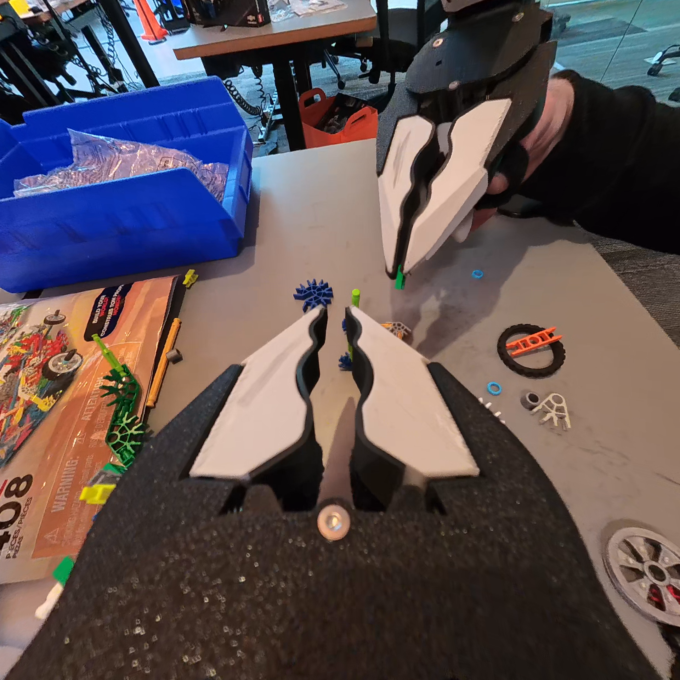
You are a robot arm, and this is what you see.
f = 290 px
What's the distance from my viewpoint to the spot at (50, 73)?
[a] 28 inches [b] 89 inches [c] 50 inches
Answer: [b]
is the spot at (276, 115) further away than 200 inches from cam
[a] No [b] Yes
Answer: [a]
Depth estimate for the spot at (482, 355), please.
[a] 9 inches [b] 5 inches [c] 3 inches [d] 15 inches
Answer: [a]
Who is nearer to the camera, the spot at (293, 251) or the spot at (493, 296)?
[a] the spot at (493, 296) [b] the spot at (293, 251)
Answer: [a]
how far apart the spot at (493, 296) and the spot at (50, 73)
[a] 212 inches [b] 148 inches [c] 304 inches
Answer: [b]
